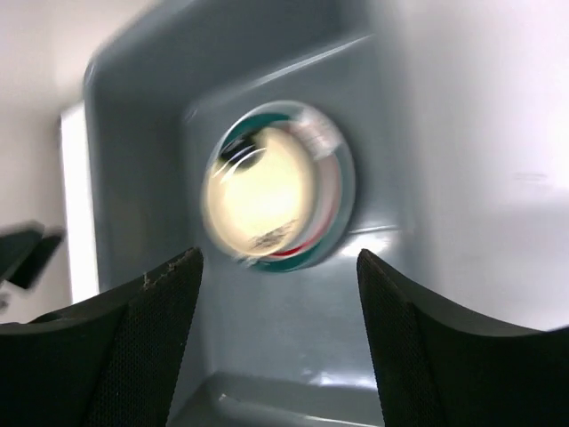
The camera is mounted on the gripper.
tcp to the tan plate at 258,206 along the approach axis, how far 19.4 centimeters.
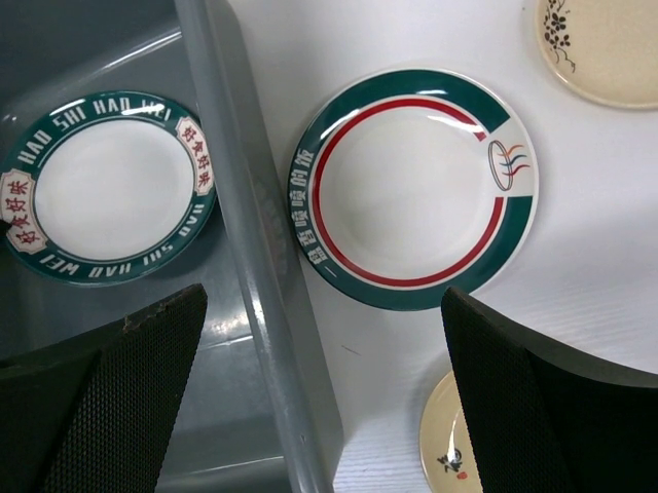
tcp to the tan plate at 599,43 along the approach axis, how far 23.9 centimeters.
